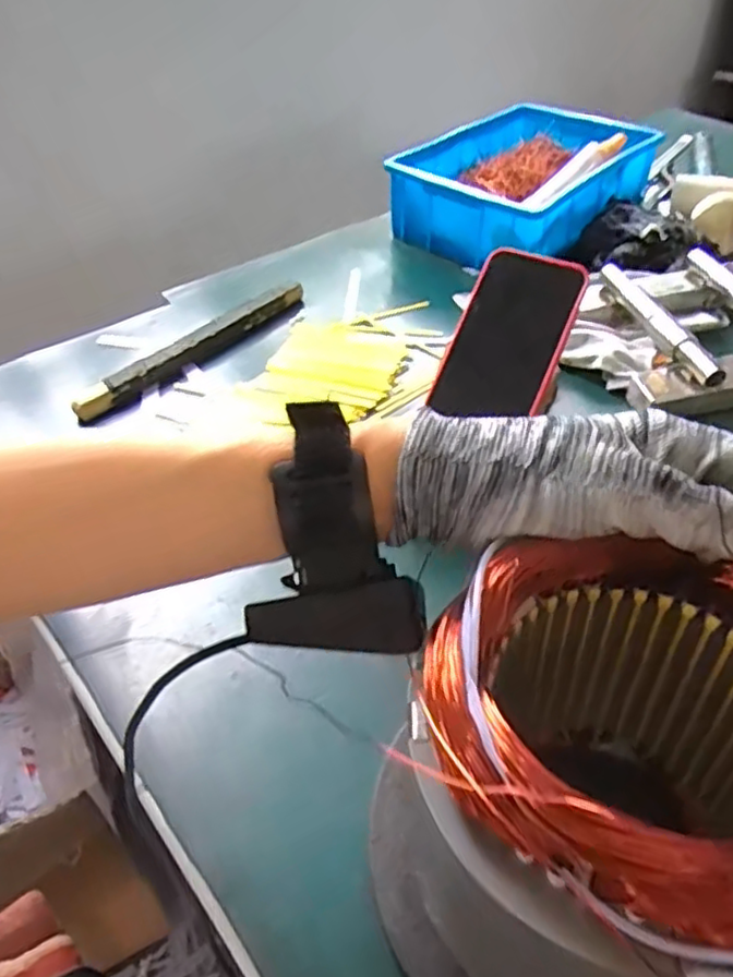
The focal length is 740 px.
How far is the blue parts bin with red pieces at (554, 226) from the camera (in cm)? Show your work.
Edges: (388, 184), (663, 137)
True span ≈ 33.2 cm
Apparent span = √((663 − 388)² + (184 − 137)²) = 279 px
Depth = focal length × true span ÷ apparent span = 740 × 33.2 ÷ 279 = 88.1 cm
